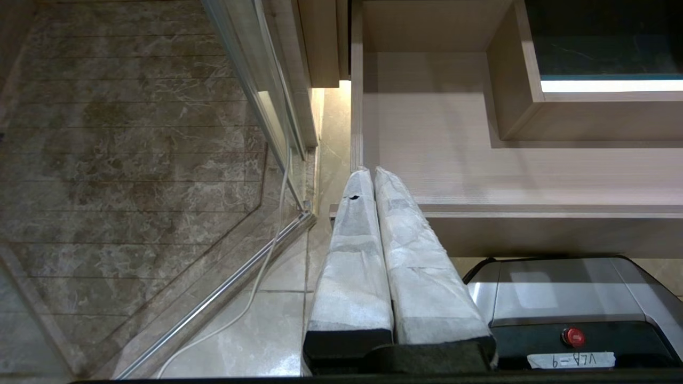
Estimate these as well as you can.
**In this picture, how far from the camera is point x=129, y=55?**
0.895 m.

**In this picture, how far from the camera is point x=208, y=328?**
0.664 m.

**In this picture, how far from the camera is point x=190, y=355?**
0.645 m.

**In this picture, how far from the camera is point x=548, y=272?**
0.478 m.

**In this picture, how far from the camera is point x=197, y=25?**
0.918 m.

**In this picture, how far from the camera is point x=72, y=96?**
0.855 m.

